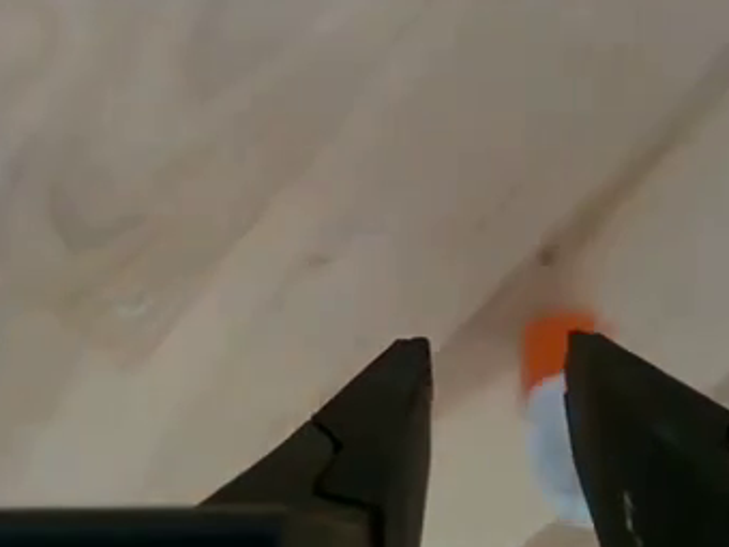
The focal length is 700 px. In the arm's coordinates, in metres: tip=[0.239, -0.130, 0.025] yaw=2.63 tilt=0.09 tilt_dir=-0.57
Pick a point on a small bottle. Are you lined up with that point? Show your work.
Small bottle: at (547, 331)
Going straight down, the gripper lands at: (493, 264)
Offset right in the picture: about 0.011 m
Offset up in the picture: about -0.014 m
Picture right, in the arm's axes = (cos(yaw), sin(yaw)) = (cos(2.63), sin(2.63)) = (-0.872, 0.490)
Picture up, in the arm's axes = (-sin(yaw), cos(yaw)) = (-0.490, -0.872)
Move = offset right * picture right + offset up * picture up = 0.011 * (-0.872, 0.490) + (-0.014) * (-0.490, -0.872) = (-0.003, 0.018) m
Target = tip + move = (0.239, -0.130) + (-0.003, 0.018) = (0.236, -0.112) m
Length of the move = sqrt((-0.003)^2 + 0.018^2) = 0.018 m
Lined up (within 0.02 m)? 0.018 < 0.02, so yes
